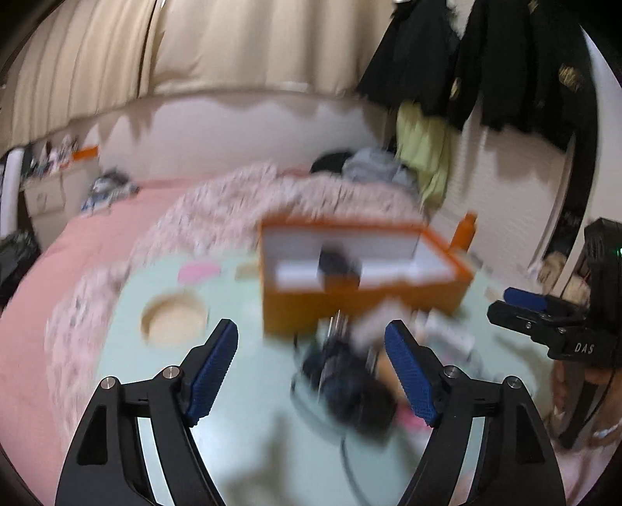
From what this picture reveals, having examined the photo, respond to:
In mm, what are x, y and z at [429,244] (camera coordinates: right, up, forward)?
(179, 24, 324)

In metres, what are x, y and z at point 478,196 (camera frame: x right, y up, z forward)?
(0.703, 0.266, 0.789)

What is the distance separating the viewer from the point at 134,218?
2.791 feet

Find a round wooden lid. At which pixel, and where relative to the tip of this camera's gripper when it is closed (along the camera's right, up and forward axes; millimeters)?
(175, 318), offset (-148, -30, 98)

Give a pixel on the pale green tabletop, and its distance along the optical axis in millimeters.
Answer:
(241, 393), 168 millimeters

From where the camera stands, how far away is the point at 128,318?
0.670 feet

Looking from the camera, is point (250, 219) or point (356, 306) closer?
point (356, 306)

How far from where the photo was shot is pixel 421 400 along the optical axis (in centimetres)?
6.4

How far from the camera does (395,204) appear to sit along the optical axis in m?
1.03

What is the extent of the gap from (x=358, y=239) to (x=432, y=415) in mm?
283

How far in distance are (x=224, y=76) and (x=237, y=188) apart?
697 mm

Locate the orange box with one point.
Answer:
(361,272)

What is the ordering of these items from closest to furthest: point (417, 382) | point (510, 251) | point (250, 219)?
point (417, 382) → point (250, 219) → point (510, 251)

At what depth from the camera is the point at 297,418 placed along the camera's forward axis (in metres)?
0.16

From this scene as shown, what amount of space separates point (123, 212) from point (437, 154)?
1525 mm

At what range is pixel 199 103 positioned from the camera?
1030mm

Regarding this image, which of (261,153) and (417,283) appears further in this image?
(261,153)

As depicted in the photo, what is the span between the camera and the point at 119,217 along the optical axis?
2.764 feet

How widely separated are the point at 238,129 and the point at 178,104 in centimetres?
41.5

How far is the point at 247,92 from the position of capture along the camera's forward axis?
1066 mm
